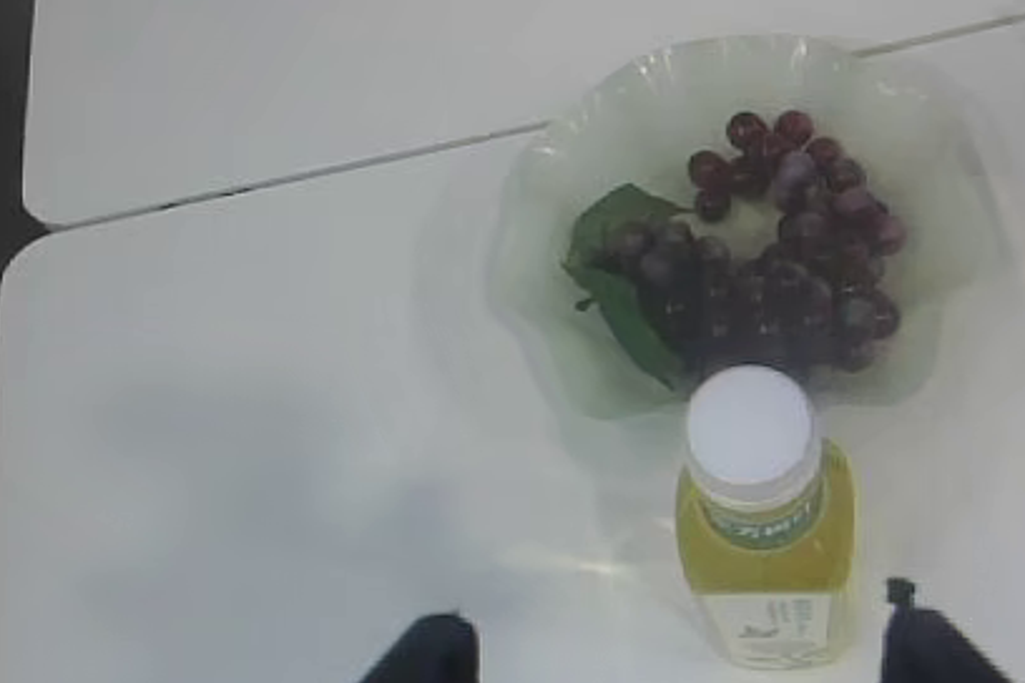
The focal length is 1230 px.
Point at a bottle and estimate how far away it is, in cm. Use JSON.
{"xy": [764, 523], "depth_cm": 37.8}
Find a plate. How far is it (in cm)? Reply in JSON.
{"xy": [664, 109], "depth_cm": 61.7}
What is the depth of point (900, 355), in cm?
54.0
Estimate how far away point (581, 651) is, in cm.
54.4
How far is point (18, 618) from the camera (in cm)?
59.2
